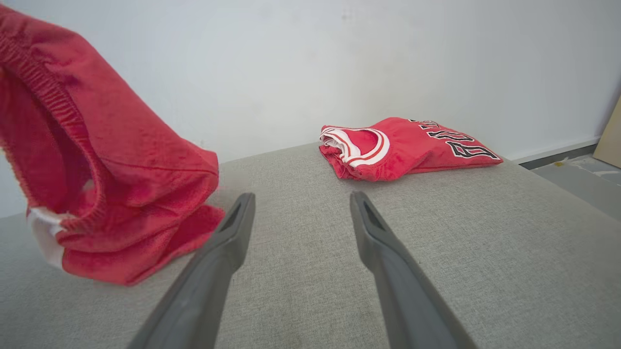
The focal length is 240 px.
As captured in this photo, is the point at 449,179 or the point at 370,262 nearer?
the point at 370,262

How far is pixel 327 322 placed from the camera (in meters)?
0.166

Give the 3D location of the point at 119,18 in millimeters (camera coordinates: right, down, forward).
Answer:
(-368, -330, 428)

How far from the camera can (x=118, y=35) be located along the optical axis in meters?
0.439

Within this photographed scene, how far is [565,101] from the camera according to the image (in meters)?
0.657

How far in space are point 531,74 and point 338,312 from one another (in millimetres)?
818

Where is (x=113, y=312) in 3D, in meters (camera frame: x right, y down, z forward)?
(-0.168, 0.103, 0.192)

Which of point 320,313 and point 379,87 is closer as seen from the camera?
point 320,313

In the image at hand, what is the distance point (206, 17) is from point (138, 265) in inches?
18.85

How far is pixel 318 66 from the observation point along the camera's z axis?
525mm

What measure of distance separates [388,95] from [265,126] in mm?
312

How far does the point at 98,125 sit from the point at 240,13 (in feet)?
1.410

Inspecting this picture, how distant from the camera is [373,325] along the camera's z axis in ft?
0.528

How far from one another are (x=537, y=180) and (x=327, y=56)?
1.459ft

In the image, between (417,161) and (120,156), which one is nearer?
(120,156)

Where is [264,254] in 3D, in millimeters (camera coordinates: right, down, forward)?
(-45, 59, 221)

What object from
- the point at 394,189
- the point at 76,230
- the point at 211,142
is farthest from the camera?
the point at 211,142

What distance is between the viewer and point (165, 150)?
18.2cm

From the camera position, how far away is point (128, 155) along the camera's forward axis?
169 mm

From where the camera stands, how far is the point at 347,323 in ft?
0.538

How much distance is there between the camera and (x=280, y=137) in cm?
58.9

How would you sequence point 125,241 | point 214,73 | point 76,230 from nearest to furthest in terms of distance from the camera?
point 76,230 → point 125,241 → point 214,73

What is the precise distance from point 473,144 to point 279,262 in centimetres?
28.7
